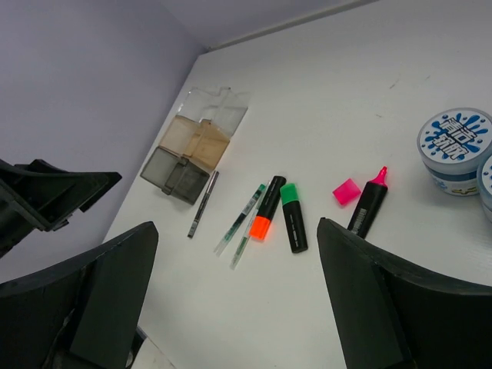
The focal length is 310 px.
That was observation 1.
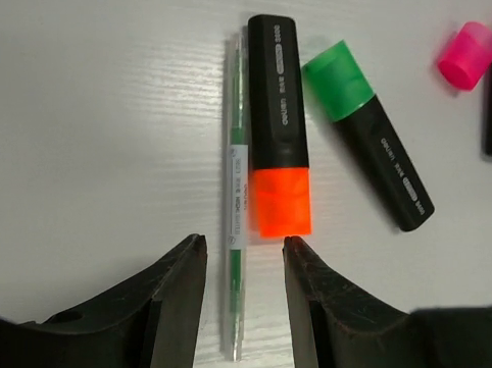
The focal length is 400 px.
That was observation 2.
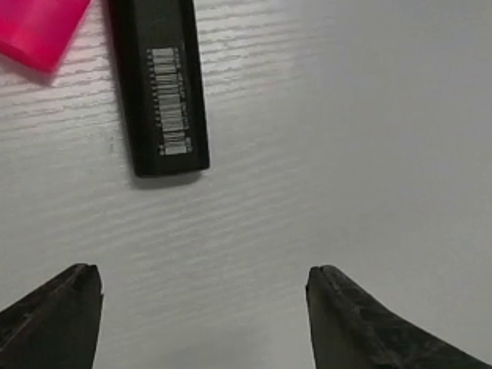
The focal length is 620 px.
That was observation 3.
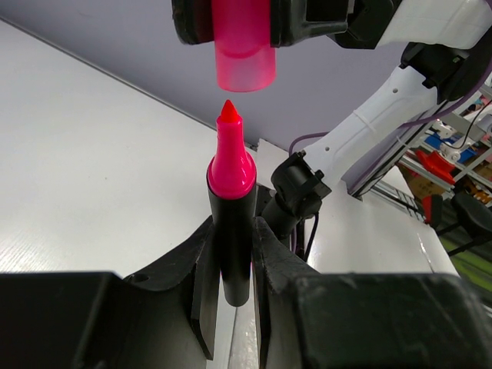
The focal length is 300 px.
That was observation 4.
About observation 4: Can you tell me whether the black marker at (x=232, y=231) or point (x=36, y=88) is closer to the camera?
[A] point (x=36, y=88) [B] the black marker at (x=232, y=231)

B

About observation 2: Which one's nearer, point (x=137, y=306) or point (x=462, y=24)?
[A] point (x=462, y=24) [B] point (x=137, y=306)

B

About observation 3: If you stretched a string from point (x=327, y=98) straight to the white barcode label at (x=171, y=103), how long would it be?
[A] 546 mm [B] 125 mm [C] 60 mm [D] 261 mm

C

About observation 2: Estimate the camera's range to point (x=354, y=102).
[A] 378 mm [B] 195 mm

B

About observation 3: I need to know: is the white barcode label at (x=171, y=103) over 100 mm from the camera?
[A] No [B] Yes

B

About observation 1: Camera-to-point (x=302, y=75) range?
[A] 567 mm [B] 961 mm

A

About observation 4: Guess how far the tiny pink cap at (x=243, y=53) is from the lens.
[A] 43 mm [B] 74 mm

B

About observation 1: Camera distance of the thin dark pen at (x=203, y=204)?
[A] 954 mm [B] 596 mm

B

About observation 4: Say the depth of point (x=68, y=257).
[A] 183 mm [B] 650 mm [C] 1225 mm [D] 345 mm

D

